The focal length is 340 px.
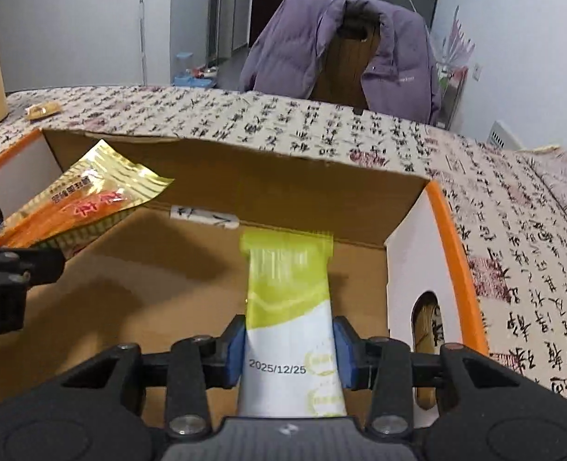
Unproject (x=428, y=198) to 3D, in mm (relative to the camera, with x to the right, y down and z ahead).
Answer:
(95, -22, 212)

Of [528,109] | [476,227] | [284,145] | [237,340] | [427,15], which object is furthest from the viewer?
[427,15]

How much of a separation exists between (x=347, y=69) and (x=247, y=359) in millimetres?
1019

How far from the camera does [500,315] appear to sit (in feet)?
0.728

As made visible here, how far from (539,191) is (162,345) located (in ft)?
1.635

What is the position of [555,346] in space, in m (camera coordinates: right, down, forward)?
(0.215, 0.090, 0.197)

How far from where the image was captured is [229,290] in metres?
0.222

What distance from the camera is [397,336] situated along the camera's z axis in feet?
0.631

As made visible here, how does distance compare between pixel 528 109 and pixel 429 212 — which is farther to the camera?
pixel 528 109

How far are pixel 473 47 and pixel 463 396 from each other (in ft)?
6.508

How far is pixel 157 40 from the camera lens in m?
2.253

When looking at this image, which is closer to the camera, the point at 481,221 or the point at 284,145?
the point at 481,221

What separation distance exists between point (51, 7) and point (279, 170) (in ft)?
10.907

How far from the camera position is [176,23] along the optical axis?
2.277 meters

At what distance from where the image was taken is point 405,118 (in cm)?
95.9

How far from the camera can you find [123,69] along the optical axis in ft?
7.879

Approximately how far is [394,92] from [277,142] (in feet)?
2.286

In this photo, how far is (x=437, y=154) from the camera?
1.386 feet

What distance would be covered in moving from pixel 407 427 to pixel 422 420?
0.088 metres

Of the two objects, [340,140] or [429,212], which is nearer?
[429,212]

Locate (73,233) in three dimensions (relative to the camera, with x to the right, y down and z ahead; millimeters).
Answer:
(-109, 1, 156)

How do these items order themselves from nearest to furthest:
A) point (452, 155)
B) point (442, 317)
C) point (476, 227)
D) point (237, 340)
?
point (237, 340), point (442, 317), point (476, 227), point (452, 155)

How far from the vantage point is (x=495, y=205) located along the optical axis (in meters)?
0.344
